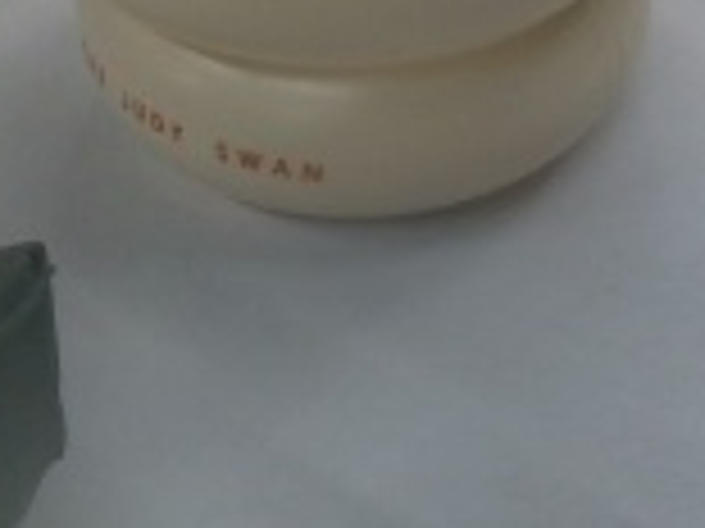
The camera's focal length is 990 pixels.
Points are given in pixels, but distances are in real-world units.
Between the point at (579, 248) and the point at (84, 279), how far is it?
0.081 m.
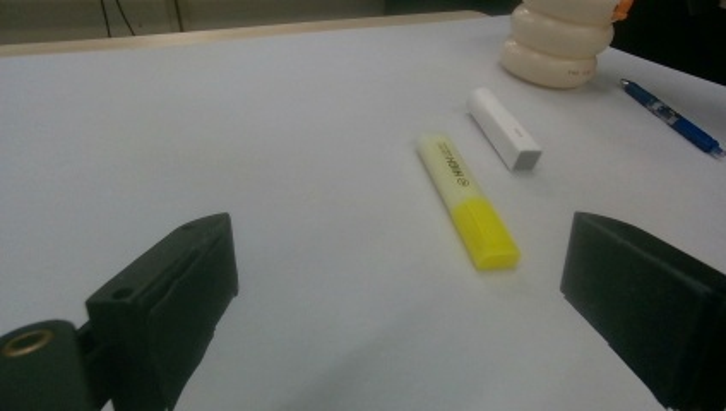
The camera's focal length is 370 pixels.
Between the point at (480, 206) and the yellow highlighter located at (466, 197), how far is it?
0.010 m.
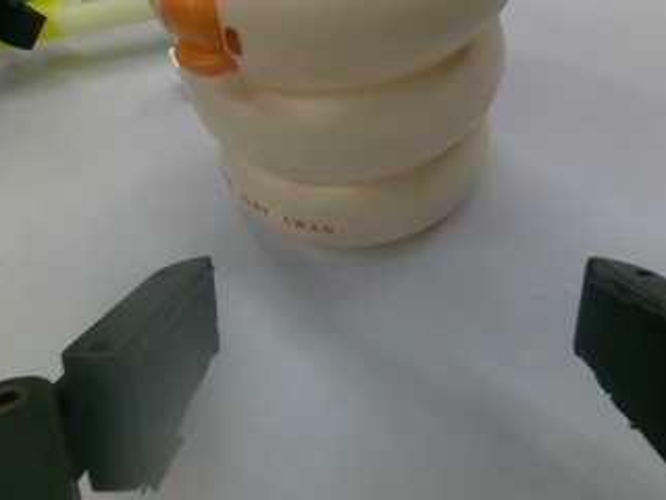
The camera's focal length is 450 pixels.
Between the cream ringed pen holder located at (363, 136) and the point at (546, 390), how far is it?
0.088 m.
